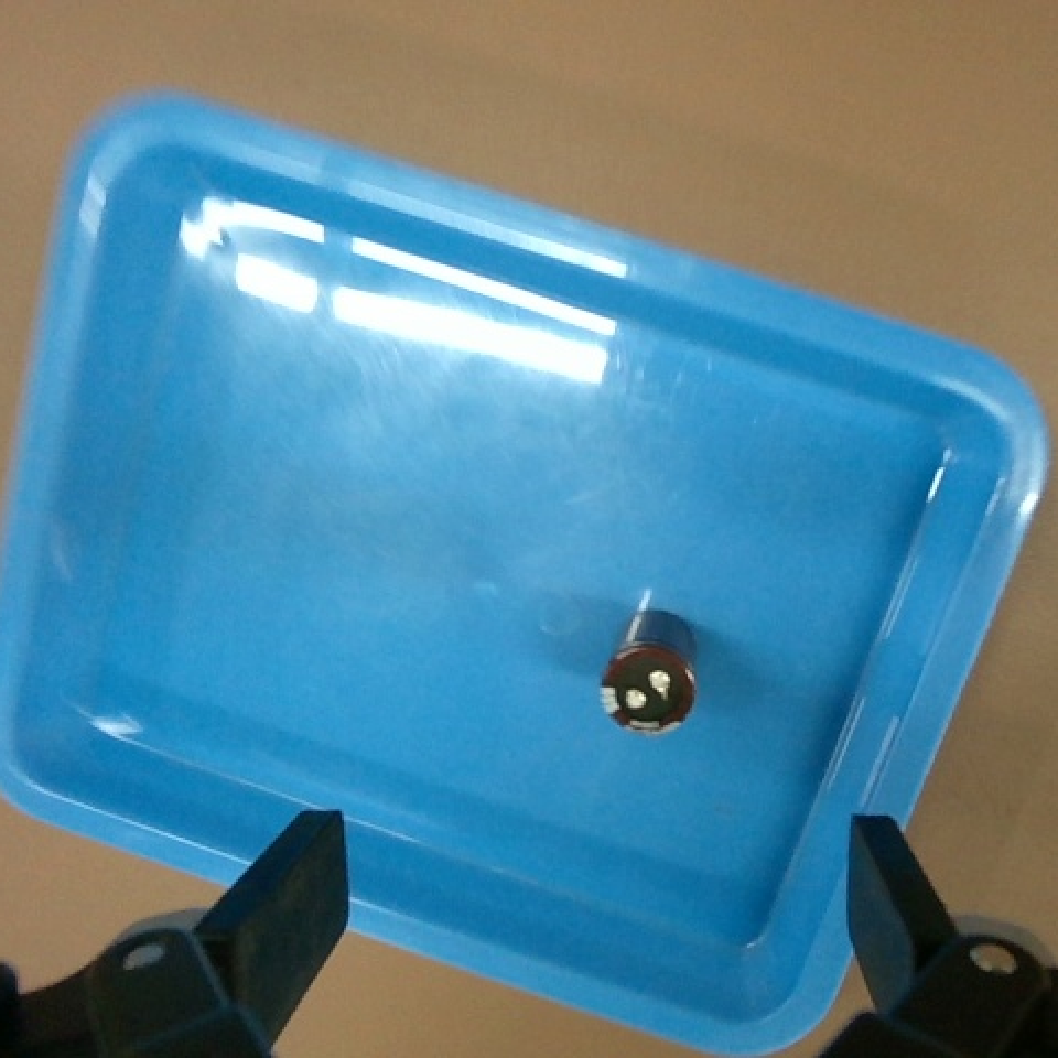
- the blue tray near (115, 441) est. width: 33.1 cm
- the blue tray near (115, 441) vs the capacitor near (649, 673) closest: the capacitor
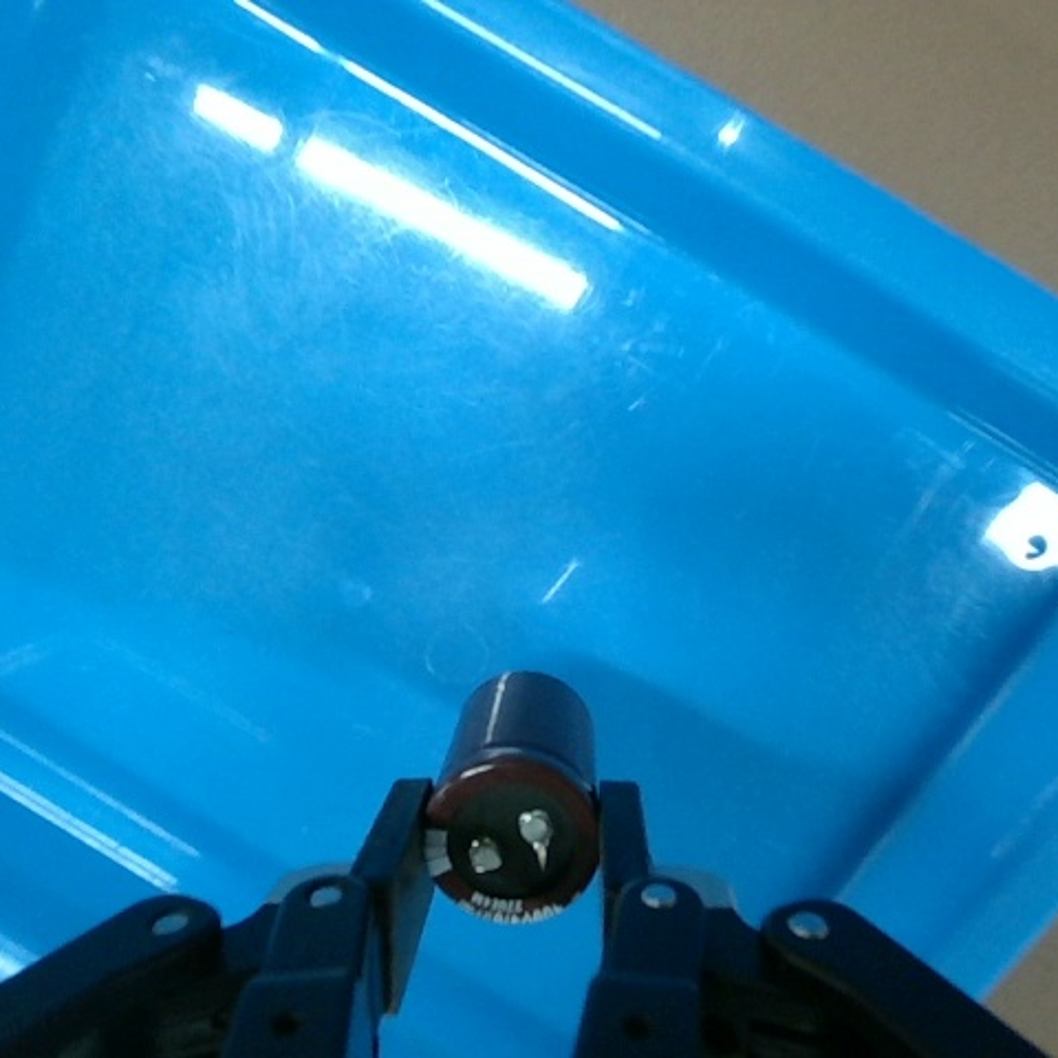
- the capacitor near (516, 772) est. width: 2.9 cm
